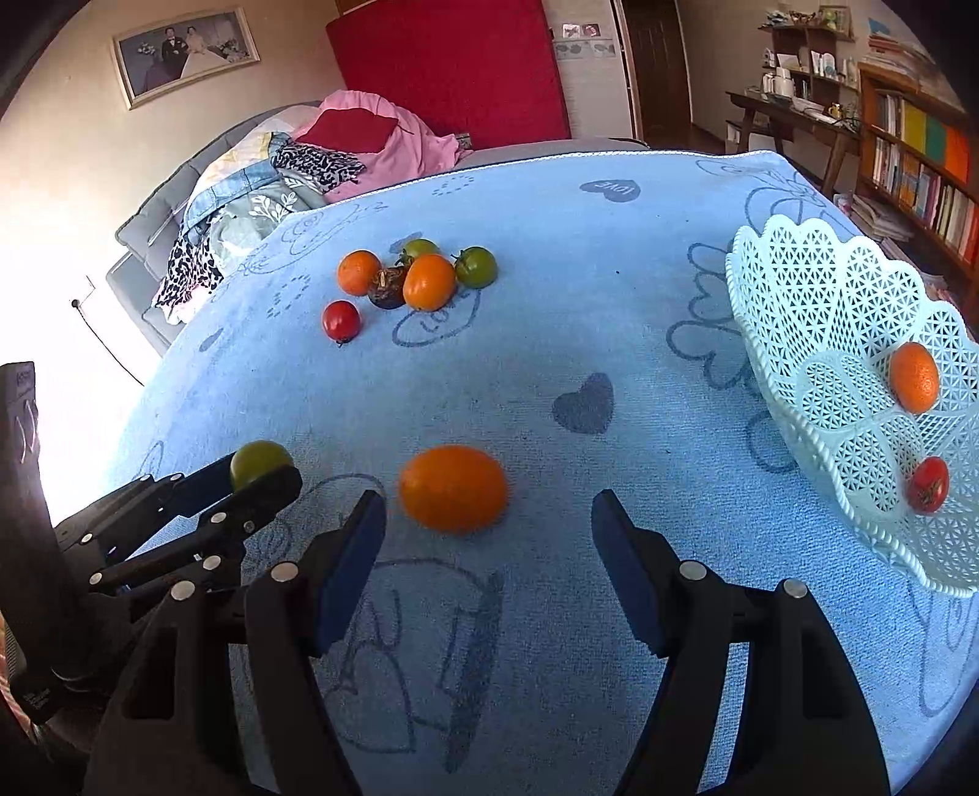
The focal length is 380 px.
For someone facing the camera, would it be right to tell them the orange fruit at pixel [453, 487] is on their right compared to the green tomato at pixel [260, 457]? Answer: No.
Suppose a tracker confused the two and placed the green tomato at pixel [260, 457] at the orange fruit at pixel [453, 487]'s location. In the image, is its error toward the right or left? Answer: Right.
